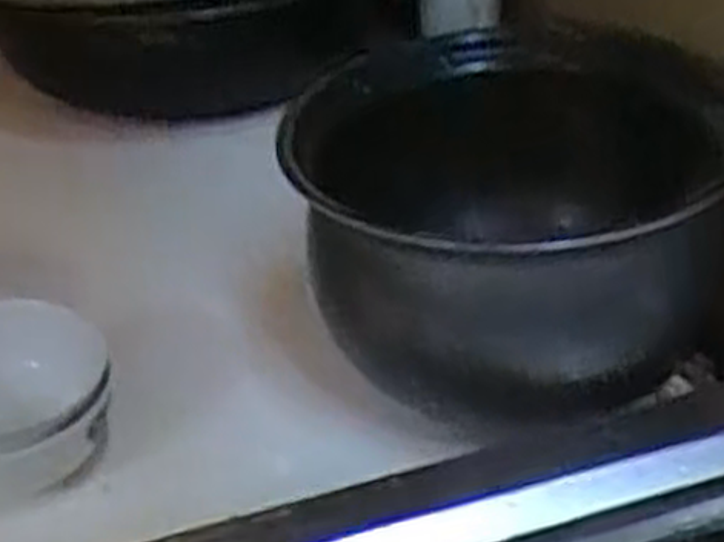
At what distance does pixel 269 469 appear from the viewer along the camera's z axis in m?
0.66

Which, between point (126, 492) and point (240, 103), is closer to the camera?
point (126, 492)

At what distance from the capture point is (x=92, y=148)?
1.05m

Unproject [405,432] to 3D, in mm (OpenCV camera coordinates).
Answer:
(23, 85, 647)

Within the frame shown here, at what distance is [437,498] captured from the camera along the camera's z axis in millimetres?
534

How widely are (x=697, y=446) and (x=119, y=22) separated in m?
0.55

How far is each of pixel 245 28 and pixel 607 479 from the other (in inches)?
19.64

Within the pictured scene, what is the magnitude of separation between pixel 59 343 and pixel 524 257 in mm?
266

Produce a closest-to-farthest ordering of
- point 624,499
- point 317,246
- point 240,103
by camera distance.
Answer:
point 624,499 < point 317,246 < point 240,103

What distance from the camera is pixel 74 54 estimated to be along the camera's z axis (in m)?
0.97

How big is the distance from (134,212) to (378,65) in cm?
44.8

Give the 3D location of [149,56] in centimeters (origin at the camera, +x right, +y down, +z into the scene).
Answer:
(-16.3, -16.5, 94.4)

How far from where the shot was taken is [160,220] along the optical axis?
1.07 meters

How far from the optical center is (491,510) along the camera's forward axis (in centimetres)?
52.8

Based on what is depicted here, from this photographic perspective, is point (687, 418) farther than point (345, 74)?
No

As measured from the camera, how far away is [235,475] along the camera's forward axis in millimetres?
661

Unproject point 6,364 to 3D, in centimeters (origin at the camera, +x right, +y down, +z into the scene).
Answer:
(-19.3, 5.1, 66.2)

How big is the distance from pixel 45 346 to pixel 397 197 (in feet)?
0.68

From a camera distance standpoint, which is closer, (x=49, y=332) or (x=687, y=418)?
(x=687, y=418)

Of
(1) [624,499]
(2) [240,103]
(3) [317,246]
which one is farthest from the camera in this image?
(2) [240,103]

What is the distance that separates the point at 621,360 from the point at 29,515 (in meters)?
0.31

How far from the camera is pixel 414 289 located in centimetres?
56.0

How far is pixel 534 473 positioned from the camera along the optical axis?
537 millimetres
